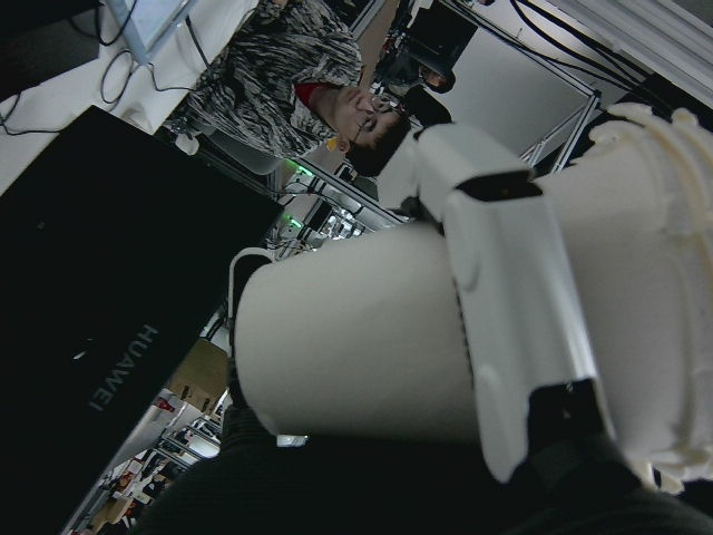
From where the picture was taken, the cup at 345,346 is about 0.120 meters away.
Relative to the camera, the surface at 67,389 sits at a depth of 0.572 meters.
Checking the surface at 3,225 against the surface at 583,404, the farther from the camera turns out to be the surface at 3,225.
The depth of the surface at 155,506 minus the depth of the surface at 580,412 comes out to 0.023 meters.
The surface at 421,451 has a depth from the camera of 0.119 meters.
